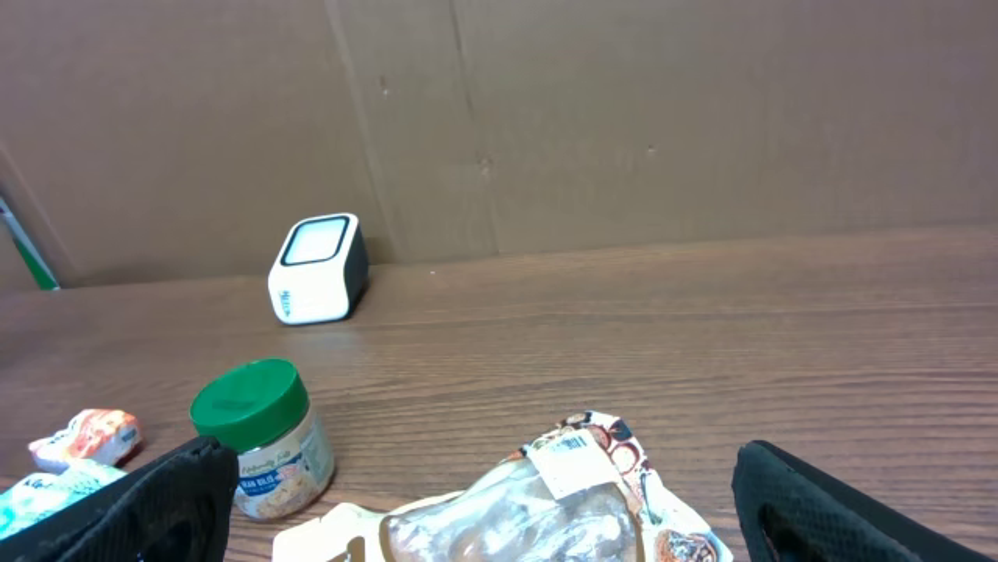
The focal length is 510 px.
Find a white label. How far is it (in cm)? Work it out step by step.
Location: (573, 462)
Edge pixels: (543, 480), (603, 451)
Size in pixels = √((603 − 543)² + (480 − 451)²) = 67 px
Real size ≈ 3.8 cm
Depth = focal length × real size ÷ size in pixels = 510 × 3.8 ÷ 67 = 28.9 cm
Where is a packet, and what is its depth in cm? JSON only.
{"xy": [573, 501], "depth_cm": 26.1}
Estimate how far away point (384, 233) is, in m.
0.678
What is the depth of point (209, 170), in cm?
70.1
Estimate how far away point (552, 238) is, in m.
0.627
